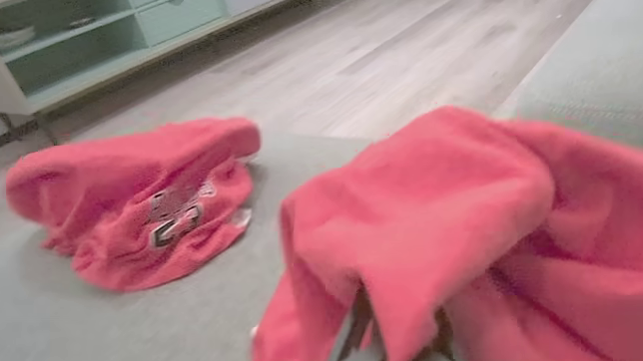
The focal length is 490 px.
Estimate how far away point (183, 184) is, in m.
0.345
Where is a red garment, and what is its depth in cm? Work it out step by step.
Location: (134, 198)
Edge pixels: (127, 136), (156, 285)
Span in the image = sqrt((156 - 127)^2 + (285 - 136)^2) = 152 px
True span: about 10.8 cm
Distance = focal length * true span / span in the image = 490 * 10.8 / 152 = 34.8 cm
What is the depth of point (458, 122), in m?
0.128
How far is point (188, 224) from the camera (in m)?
0.337
